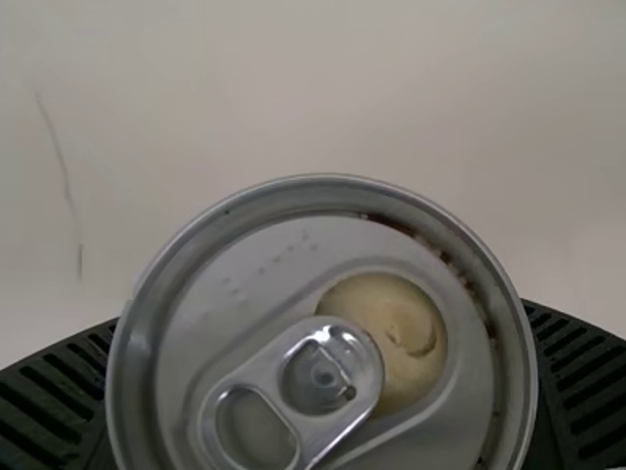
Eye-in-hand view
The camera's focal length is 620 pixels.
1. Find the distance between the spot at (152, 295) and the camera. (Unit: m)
~0.093 m
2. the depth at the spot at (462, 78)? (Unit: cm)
~32.0 cm
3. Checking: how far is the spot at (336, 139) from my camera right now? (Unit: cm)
~30.8 cm
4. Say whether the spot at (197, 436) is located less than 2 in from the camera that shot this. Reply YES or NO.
NO
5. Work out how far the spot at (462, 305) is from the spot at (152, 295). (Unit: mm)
~46 mm
